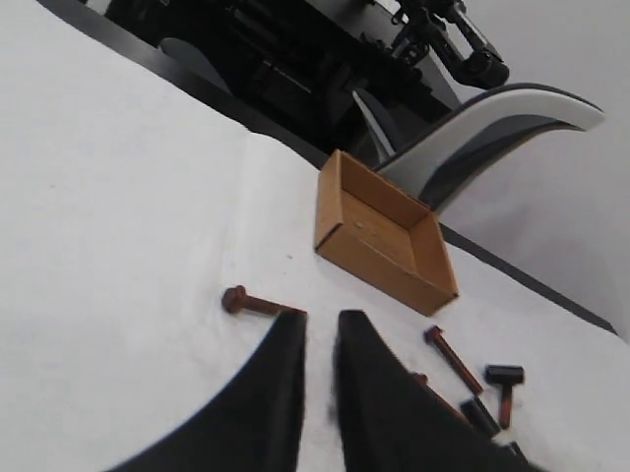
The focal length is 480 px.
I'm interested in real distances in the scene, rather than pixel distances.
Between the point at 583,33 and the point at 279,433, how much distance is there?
132.6cm

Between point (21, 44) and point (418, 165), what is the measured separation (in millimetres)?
463

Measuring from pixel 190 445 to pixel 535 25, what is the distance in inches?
55.97

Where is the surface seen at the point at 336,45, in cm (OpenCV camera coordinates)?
(5.0, -42.3, 121.6)

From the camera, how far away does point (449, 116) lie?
0.608m

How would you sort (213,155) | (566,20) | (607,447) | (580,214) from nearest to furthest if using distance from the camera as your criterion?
(213,155) → (607,447) → (580,214) → (566,20)

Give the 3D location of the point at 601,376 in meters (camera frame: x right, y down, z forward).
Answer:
(0.410, 0.232, 0.704)

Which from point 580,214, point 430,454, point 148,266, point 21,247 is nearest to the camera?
point 430,454

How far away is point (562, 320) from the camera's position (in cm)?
76.9

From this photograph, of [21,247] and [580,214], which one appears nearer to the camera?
[21,247]

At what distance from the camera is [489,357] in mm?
528

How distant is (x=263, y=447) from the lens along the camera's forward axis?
63 millimetres

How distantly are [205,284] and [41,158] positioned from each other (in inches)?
5.36

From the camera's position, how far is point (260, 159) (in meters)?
0.517

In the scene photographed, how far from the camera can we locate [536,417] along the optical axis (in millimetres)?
501

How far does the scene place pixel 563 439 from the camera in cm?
50.5

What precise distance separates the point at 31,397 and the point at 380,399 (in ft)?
0.676

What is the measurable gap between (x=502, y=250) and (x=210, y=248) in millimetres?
957

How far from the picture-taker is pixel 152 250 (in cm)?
33.0

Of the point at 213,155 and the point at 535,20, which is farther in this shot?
the point at 535,20

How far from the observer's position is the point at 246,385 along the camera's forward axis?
81 mm

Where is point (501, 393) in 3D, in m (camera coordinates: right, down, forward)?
(0.185, 0.178, 0.488)
